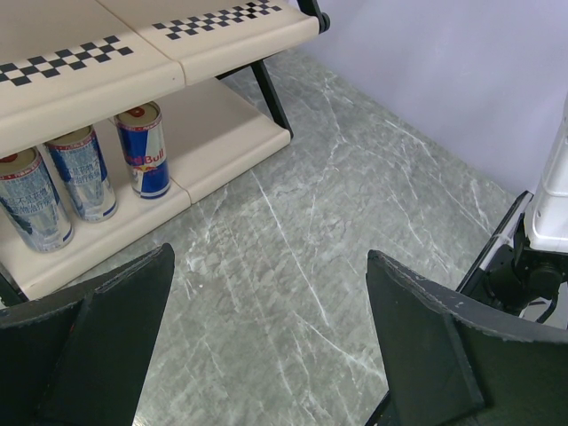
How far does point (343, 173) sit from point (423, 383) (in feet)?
1.861

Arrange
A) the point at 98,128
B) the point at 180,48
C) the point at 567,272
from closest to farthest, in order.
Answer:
the point at 180,48 < the point at 567,272 < the point at 98,128

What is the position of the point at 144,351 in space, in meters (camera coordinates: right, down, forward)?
(-0.048, 0.047, 0.120)

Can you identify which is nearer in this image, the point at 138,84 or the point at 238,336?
the point at 138,84

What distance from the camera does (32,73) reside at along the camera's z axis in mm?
303

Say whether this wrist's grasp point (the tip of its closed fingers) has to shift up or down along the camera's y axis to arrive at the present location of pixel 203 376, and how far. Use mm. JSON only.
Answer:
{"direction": "down", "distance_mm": 165}

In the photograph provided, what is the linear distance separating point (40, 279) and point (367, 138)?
1.976 feet

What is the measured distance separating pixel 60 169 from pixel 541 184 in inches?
21.23

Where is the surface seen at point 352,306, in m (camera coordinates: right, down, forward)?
(0.097, 0.126, 0.480)

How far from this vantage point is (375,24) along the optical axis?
74.8 cm

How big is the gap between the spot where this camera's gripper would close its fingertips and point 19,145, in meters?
0.243

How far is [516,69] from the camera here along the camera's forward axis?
0.619 meters

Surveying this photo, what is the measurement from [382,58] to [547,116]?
0.345 m

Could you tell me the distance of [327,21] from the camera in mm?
493

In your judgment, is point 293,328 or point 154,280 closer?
point 154,280

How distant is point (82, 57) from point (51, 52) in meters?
0.027

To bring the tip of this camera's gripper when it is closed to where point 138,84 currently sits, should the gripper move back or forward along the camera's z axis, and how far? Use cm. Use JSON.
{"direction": "forward", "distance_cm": 17.4}

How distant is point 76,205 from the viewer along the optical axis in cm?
42.6

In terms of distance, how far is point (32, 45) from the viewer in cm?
32.5

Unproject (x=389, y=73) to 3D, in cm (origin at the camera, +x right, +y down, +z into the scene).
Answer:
(24.1, -32.3, 78.4)

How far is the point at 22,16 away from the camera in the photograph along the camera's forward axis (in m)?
0.347

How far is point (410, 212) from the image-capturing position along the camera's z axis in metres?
0.612

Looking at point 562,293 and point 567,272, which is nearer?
point 567,272

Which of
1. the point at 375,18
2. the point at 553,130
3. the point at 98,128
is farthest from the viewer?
the point at 375,18

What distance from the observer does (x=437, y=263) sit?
55.6cm

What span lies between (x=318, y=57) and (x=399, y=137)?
32.3 cm

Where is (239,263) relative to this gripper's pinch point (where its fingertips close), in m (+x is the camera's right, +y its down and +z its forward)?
(-0.055, 0.049, 0.337)
